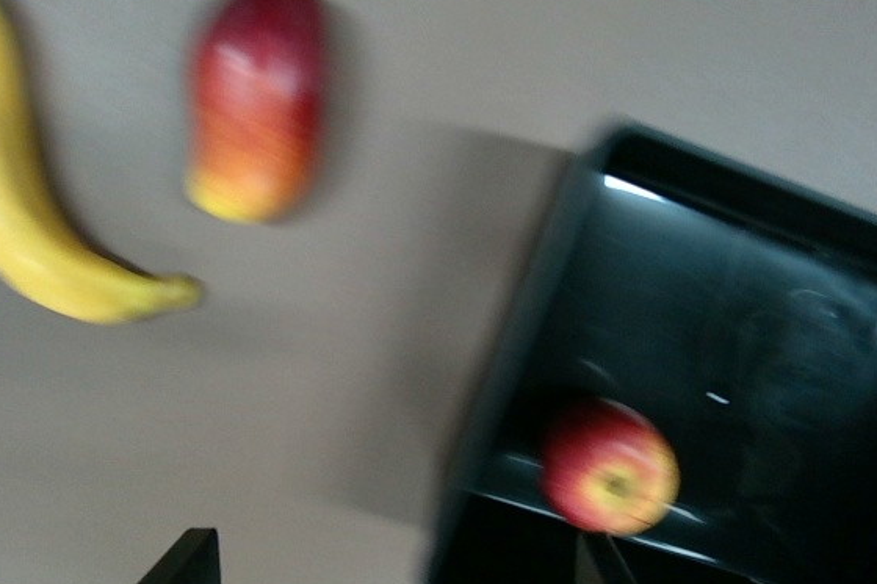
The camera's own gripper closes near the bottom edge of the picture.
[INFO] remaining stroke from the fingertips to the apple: 16.1 centimetres
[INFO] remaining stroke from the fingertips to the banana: 16.2 centimetres
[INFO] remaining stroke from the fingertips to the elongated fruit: 13.1 centimetres
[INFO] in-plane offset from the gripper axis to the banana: left 21.3 centimetres, then up 12.5 centimetres
